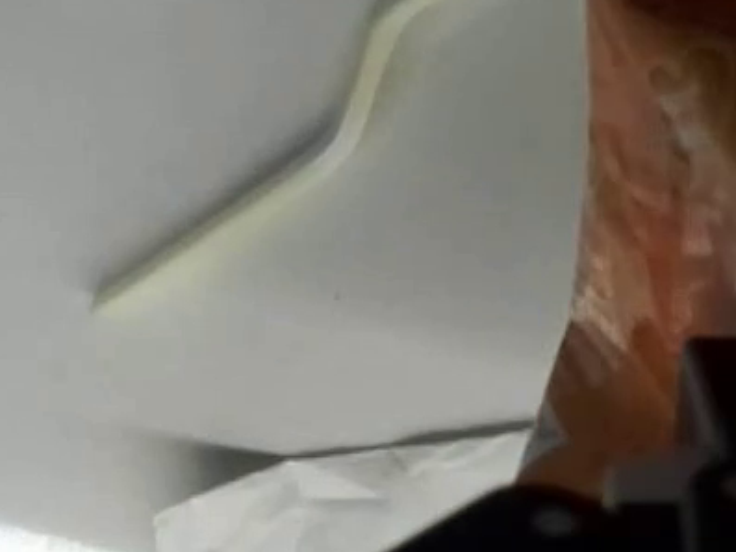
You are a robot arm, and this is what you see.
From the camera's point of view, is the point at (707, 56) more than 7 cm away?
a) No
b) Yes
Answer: b
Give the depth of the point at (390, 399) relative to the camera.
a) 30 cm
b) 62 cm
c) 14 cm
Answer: a
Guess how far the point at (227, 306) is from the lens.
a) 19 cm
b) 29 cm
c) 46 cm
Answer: b
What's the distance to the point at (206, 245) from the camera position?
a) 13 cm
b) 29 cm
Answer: b
